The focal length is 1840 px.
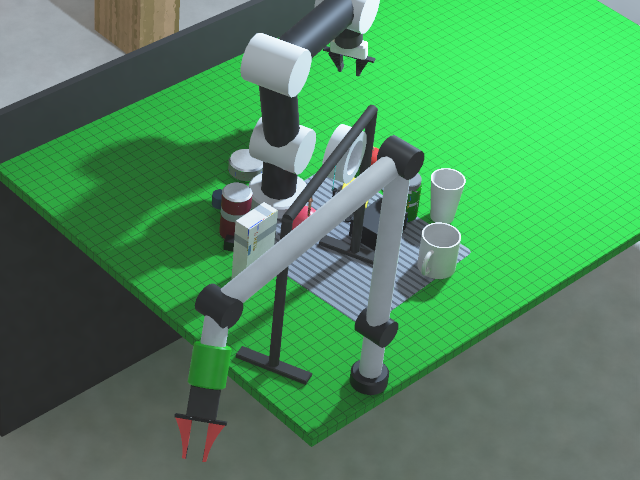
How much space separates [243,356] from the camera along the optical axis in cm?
376.1

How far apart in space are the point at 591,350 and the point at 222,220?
1557mm

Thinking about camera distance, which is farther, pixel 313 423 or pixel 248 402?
pixel 248 402

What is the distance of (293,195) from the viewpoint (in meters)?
4.13

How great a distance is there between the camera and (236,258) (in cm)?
390.1

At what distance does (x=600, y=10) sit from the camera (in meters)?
4.88

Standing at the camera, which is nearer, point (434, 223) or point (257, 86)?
point (434, 223)

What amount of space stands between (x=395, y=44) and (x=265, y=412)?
3.395ft

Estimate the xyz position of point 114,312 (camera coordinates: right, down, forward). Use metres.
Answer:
(-0.536, 0.189, 4.799)

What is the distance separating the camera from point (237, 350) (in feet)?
12.44

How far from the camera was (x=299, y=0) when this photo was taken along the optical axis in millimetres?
4637

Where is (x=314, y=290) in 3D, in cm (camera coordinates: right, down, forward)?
(-1.2, 10.8, 394.8)

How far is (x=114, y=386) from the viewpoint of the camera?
193.62 inches

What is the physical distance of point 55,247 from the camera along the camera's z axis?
4.49m

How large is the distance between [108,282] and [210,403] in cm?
145.7

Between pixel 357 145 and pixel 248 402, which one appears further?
pixel 248 402

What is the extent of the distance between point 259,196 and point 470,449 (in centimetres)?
111.6

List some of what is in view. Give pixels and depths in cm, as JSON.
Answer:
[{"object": "mug", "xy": [438, 250], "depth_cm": 395.7}, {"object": "can", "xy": [234, 206], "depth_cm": 397.4}]
